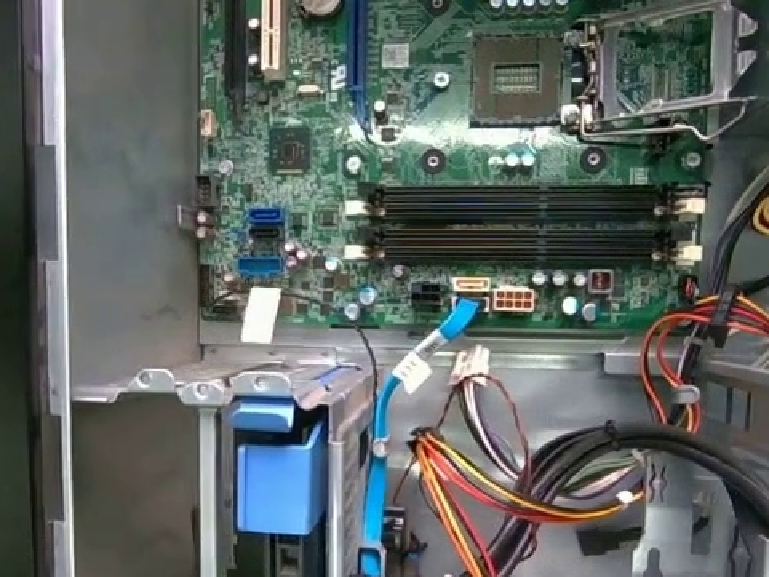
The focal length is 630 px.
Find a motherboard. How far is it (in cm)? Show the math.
Position in the image: (403, 163)
Opposite edges: (202, 151), (705, 151)
Apparent size = 705 - 202 = 503 px
Physical size: about 24.5 cm
Distance from the camera = focal length * physical size / apparent size = 630 * 24.5 / 503 = 30.7 cm
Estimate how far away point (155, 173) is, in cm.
28.8
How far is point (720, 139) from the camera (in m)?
0.30
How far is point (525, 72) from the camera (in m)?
0.30
